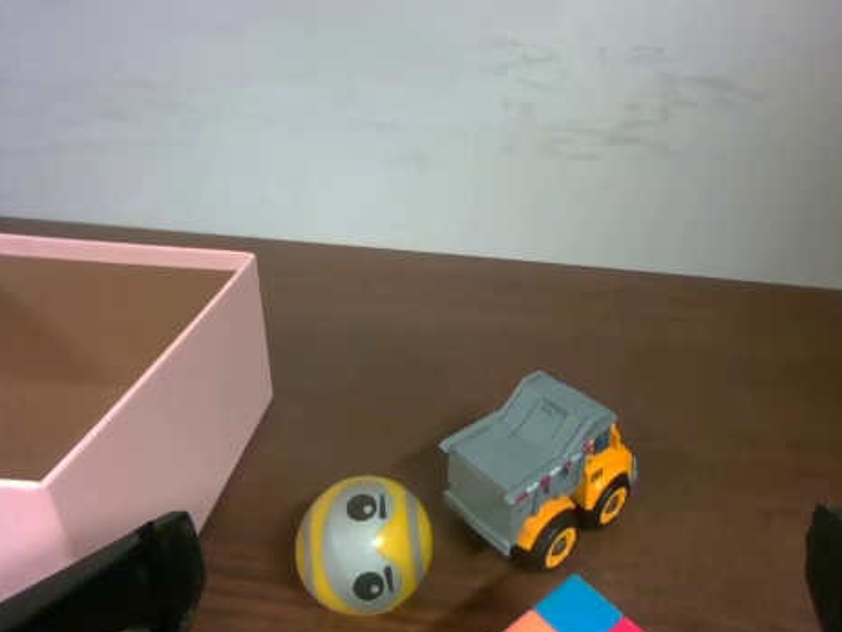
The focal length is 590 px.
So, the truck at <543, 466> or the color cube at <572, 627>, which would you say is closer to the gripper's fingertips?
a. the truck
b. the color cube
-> b
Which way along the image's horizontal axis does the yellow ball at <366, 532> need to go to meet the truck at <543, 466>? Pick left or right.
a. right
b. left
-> a
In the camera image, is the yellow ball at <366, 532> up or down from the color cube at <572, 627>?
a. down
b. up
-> b
